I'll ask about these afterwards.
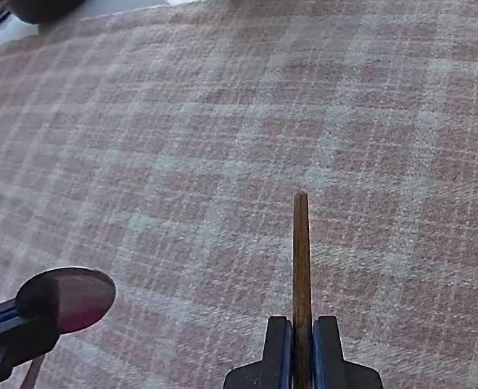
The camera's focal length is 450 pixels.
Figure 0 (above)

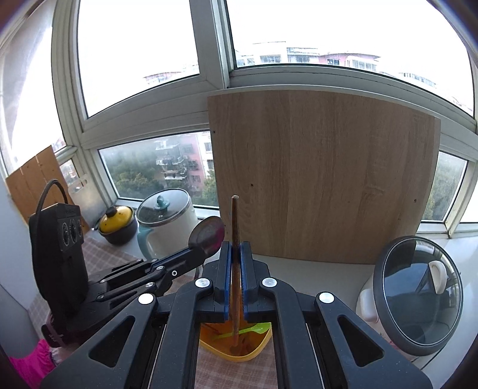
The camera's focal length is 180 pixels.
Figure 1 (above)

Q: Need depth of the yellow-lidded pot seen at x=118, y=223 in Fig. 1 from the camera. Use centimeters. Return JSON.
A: {"answer_cm": 54.8}
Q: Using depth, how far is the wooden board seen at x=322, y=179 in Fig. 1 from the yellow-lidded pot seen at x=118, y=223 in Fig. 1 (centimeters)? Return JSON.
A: {"answer_cm": 63.8}
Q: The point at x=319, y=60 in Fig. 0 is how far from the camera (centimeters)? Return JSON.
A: {"answer_cm": 25.0}
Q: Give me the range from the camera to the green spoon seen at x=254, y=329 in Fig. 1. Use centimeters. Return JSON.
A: {"answer_cm": 24.0}
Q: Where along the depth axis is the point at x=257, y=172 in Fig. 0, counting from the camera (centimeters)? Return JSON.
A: {"answer_cm": 23.3}
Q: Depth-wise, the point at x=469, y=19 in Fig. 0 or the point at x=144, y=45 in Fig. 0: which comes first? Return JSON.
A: {"answer": "point at x=469, y=19 in Fig. 0"}
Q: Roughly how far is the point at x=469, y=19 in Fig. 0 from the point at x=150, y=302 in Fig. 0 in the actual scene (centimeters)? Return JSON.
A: {"answer_cm": 24.2}
